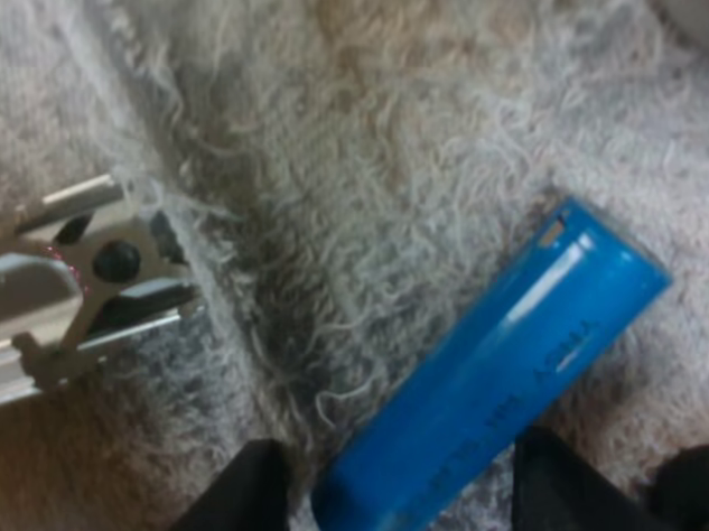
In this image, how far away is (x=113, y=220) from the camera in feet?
0.341

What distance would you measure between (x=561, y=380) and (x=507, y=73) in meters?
0.041

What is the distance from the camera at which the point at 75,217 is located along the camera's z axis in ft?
0.342

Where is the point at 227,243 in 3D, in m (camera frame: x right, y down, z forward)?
(-0.019, -0.003, 0.103)

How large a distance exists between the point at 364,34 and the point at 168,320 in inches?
1.94

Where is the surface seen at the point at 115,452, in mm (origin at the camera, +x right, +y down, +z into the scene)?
(-41, 32, 120)

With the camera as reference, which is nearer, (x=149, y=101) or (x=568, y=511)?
(x=568, y=511)

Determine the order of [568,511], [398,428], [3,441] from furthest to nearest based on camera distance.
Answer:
[3,441], [398,428], [568,511]

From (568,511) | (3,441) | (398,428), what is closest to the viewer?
(568,511)

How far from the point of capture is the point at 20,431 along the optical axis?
0.121 meters

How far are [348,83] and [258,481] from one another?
2.16 inches

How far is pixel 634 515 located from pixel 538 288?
0.095 ft

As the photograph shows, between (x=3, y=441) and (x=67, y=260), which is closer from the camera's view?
(x=67, y=260)

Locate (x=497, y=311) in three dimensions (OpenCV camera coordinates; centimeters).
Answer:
(1.9, 0.6, 9.1)

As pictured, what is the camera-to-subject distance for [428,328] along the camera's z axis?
10.4 centimetres

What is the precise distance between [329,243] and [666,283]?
0.152 feet

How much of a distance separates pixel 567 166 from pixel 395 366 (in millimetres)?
40

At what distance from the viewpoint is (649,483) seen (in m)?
0.108

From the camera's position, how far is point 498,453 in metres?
0.096

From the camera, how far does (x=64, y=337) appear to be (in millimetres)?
92

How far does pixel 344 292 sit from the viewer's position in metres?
0.104

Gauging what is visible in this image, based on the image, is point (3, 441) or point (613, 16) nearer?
point (613, 16)

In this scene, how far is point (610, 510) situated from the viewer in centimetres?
7.6
